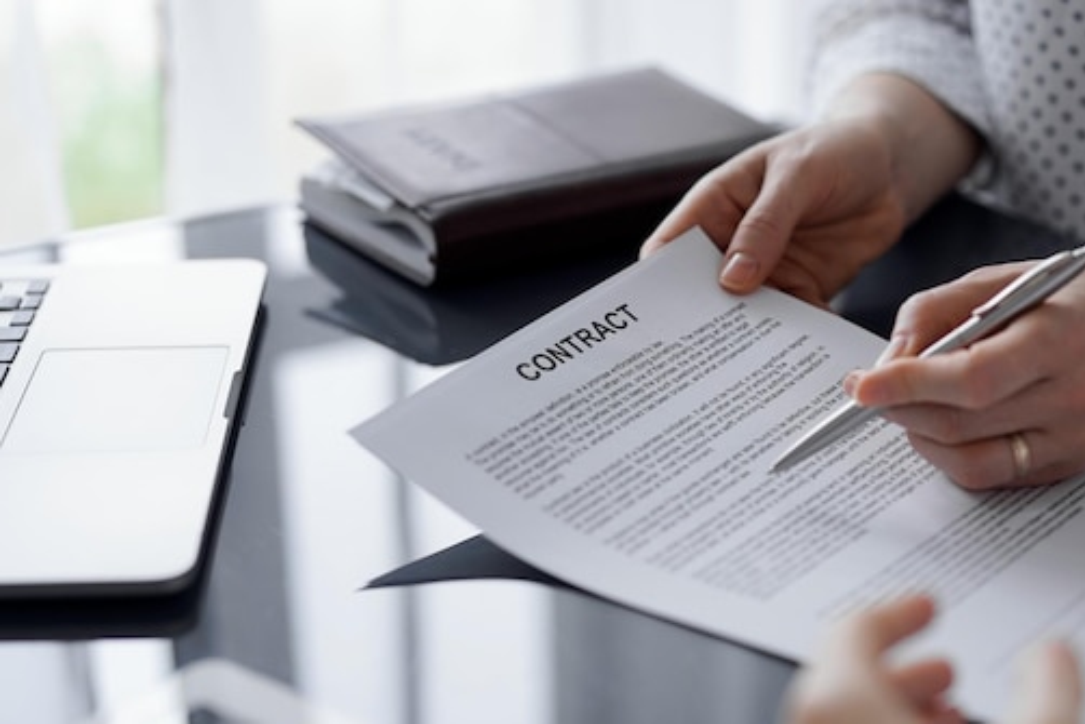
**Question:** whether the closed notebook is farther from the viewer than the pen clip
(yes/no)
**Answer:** yes

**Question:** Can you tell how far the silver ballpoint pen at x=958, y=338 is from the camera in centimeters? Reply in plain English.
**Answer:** Depth: 90.1cm.

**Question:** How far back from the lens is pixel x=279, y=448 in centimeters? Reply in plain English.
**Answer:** Looks like 95.0cm.

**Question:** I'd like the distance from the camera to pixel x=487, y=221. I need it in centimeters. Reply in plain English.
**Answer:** It's about 106.3cm away.

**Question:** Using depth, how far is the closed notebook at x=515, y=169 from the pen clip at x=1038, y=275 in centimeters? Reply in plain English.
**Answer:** 27.2cm or so.

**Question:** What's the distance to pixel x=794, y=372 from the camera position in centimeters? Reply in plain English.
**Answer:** 95.9cm or so.

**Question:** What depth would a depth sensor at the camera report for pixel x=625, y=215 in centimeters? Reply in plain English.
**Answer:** About 110.1cm.

